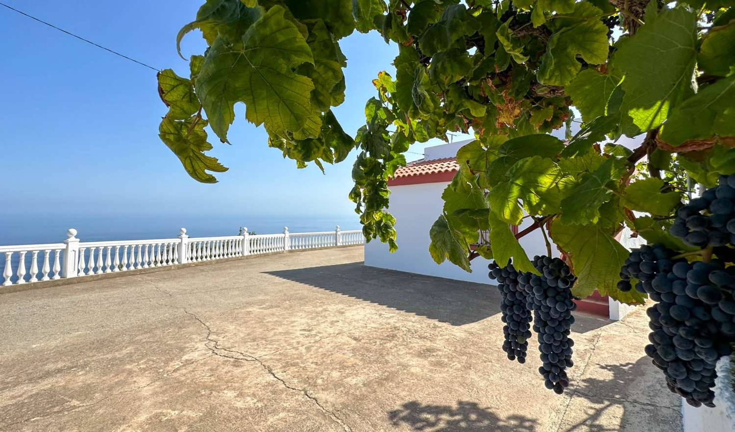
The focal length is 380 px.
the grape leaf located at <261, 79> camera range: 48.2 cm
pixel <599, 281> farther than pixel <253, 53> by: 8.4 cm
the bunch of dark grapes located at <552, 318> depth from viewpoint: 60.9 cm
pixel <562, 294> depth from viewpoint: 59.5 cm
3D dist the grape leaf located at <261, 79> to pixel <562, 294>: 54.0 cm
